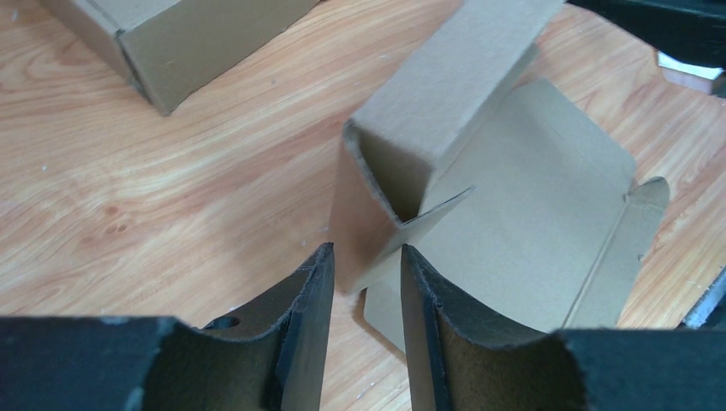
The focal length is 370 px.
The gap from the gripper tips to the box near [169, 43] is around 147 mm.
